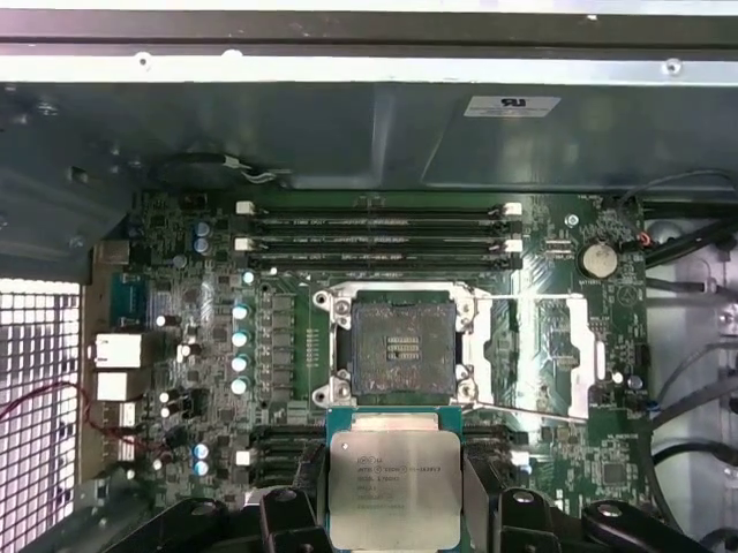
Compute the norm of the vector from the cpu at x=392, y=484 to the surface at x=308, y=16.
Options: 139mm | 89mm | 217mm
139mm
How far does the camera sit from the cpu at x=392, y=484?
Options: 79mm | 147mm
147mm
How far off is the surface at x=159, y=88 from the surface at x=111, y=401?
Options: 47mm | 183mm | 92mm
183mm
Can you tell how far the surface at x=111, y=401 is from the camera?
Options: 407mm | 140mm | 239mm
239mm
